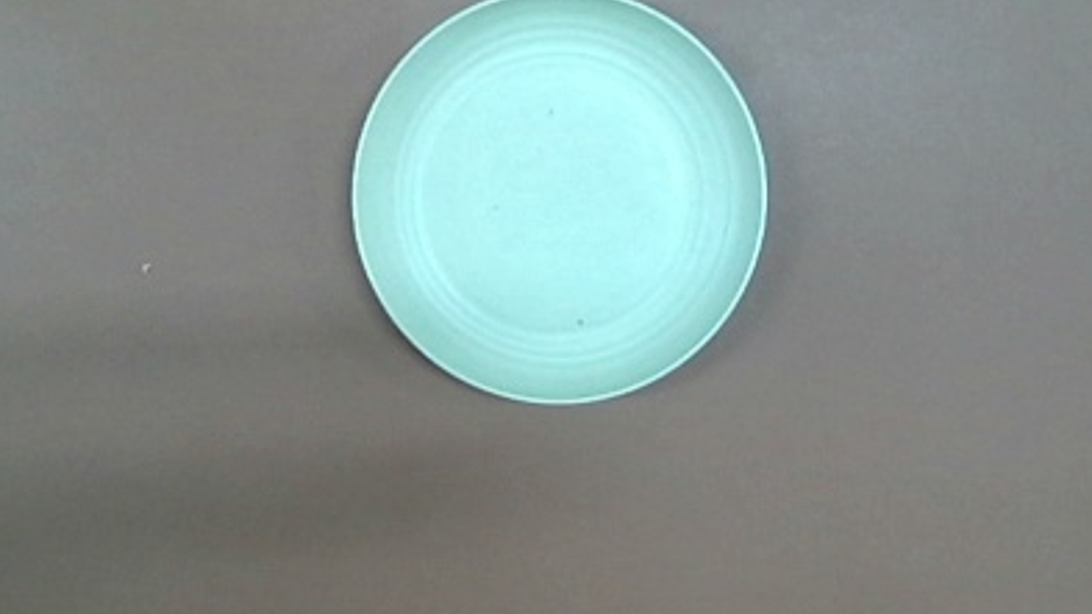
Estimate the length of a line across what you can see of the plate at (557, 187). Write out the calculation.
Real size ≈ 22.5 cm
Edge pixels: (354, 195), (765, 195)
Size in the image = 765 − 354 = 411 px
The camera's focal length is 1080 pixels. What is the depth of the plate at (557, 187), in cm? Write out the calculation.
Distance = focal length × real size ÷ size in the image = 1080 × 22.5 ÷ 411 = 59.1 cm
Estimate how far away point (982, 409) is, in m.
0.619
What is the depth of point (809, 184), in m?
0.602
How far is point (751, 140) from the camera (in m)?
0.583
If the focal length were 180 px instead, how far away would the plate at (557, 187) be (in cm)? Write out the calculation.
Distance = focal length × real size ÷ size in the image = 180 × 22.5 ÷ 411 = 9.9 cm
